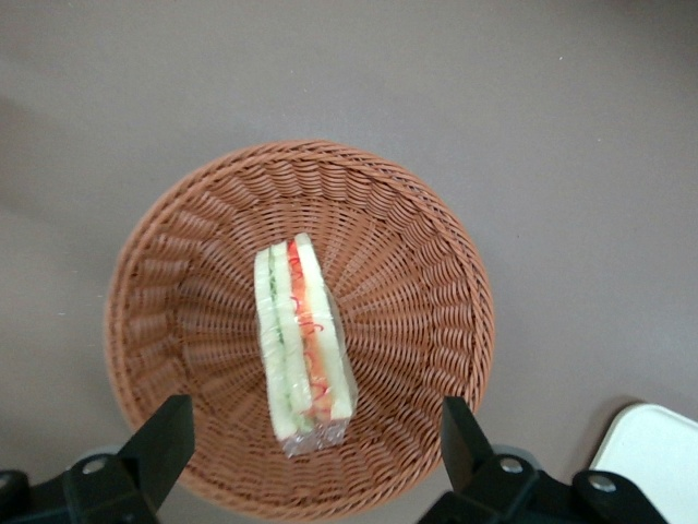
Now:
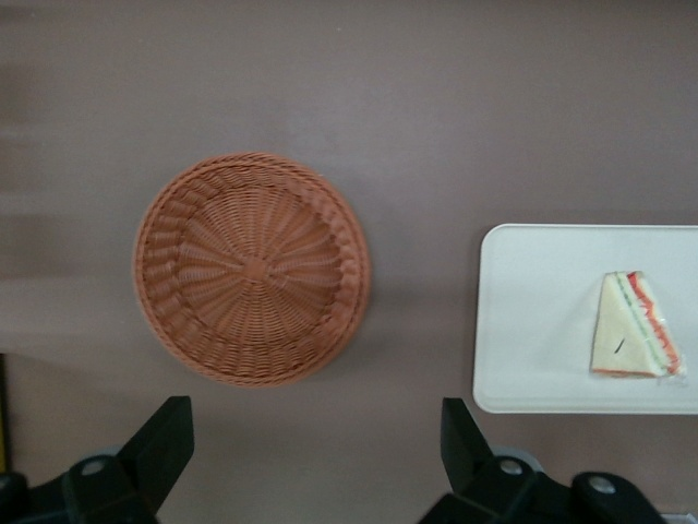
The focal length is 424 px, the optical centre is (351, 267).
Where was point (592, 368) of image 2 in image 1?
out of view
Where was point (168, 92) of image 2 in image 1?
[294, 24]
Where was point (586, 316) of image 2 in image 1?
out of view
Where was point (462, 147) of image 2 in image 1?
[643, 282]
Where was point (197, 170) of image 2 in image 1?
[298, 152]
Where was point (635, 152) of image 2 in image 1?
out of view
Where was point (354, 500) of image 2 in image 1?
out of view
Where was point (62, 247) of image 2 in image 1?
[22, 165]
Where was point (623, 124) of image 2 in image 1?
out of view
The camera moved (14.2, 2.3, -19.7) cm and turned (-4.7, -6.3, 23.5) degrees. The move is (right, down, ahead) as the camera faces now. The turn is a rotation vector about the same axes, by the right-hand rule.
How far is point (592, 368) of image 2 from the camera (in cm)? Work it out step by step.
In image 1: out of view, so can't triangulate
Estimated depth ≈ 59.1 cm
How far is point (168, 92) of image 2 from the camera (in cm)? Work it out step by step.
In image 1: (294, 24)
Lens distortion: small
Without the rotation = (294, 24) rotated by (4.7, 6.3, -23.5) degrees = (237, 18)
Disparity in y = 18 − 92 = -74 px
Pixels from centre = 18 − 267 = -249 px
Depth = (focal length × move down − pixels from centre × move ahead) / disparity = (424 × 2.3 − (-249) × (-19.7)) / (-74) = (975.2 − 4905.3) / (-74) = -3930.1 / (-74) = 53.1 cm
